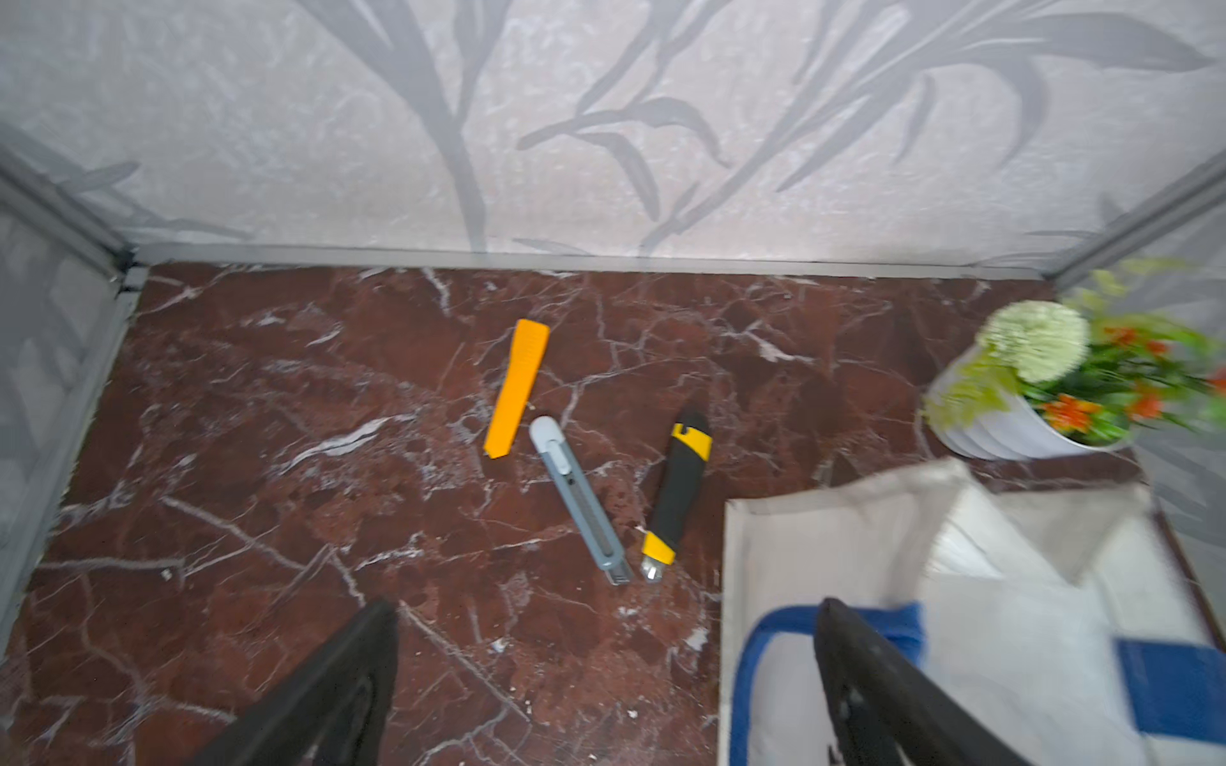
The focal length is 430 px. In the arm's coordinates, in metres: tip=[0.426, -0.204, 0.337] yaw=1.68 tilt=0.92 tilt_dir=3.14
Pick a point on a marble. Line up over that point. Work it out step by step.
Marble: pixel (287, 485)
Spot straight below the gripper: (559, 605)
Offset right in the image ≈ -0.250 m
Offset up in the image ≈ 0.093 m
Image right, in the arm's axes = (cos(yaw), sin(yaw)) = (cos(1.68), sin(1.68)) = (-0.109, 0.994)
Image up, in the arm's axes = (-sin(yaw), cos(yaw)) = (-0.994, -0.109)
Move = offset right × image right + offset up × image up = -0.250 × (-0.109, 0.994) + 0.093 × (-0.994, -0.109) = (-0.065, -0.259) m
Goal = tip + move = (0.426, -0.204) + (-0.065, -0.259) = (0.361, -0.463) m
Distance to move = √((-0.065)² + (-0.259)²) = 0.267 m
Lined up before moving (within 0.02 m)? 0.267 ≥ 0.02, so no
